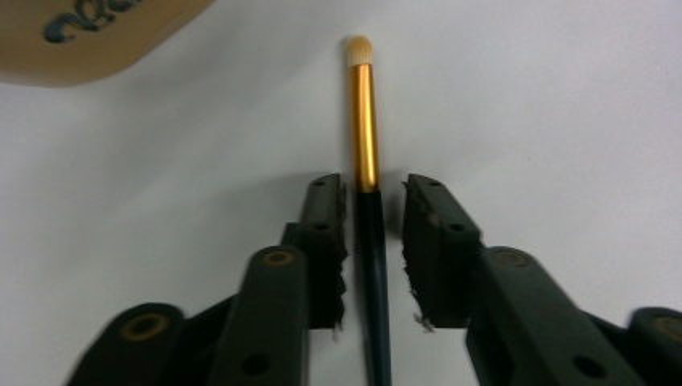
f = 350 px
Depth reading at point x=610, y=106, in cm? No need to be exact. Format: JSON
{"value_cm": 11}
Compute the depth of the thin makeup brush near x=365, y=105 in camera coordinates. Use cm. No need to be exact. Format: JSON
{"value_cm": 10}
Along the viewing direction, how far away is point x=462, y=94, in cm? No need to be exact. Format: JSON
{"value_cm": 11}
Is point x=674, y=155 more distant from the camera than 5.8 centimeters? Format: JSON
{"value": true}
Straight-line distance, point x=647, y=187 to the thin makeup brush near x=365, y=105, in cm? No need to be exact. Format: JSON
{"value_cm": 10}
